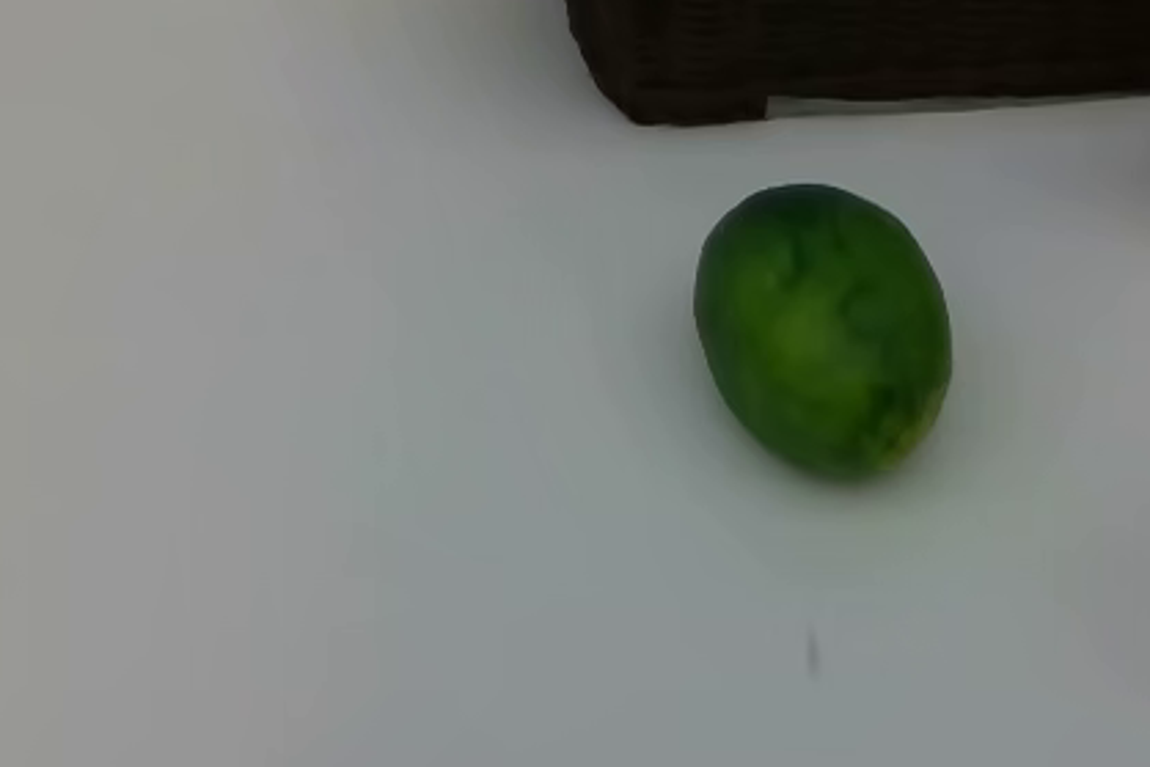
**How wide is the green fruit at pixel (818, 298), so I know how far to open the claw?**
My estimate is 6.3 centimetres.

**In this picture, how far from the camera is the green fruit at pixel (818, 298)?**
42.3 centimetres or so.

